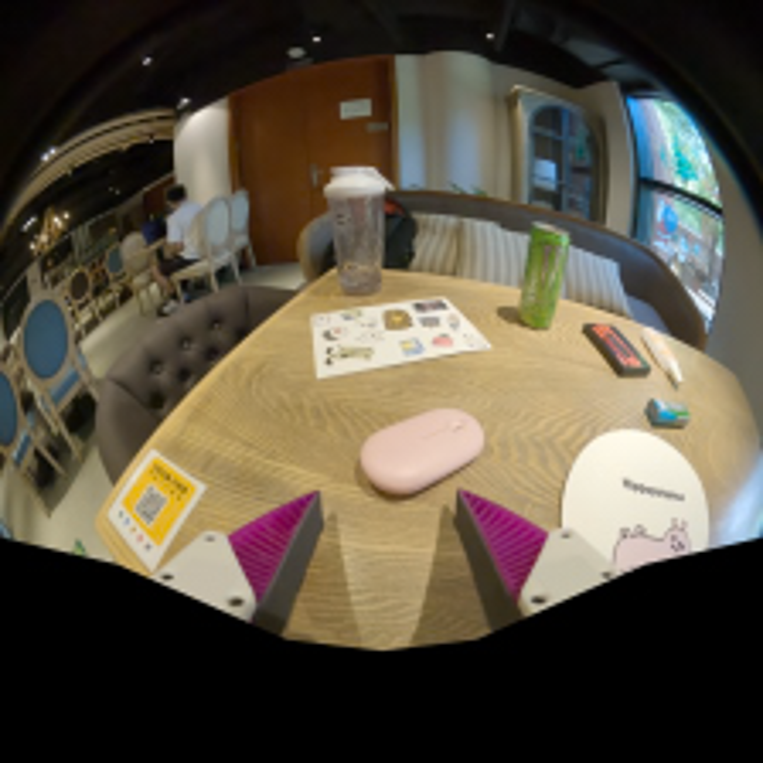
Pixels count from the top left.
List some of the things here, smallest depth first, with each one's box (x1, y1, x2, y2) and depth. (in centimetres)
- pink computer mouse: [361, 409, 484, 494], 22.0 cm
- green drink can: [518, 221, 569, 330], 31.6 cm
- black red box: [582, 324, 651, 378], 32.3 cm
- clear plastic tumbler: [324, 167, 392, 296], 36.8 cm
- white sticker sheet: [310, 296, 490, 378], 38.1 cm
- gray tufted armchair: [95, 286, 293, 484], 53.3 cm
- striped cushion: [565, 245, 634, 317], 92.0 cm
- striped cushion: [456, 218, 528, 286], 103.2 cm
- striped cushion: [409, 215, 460, 276], 121.0 cm
- blue white chair: [170, 198, 242, 303], 188.7 cm
- blue white chair: [228, 187, 255, 266], 227.2 cm

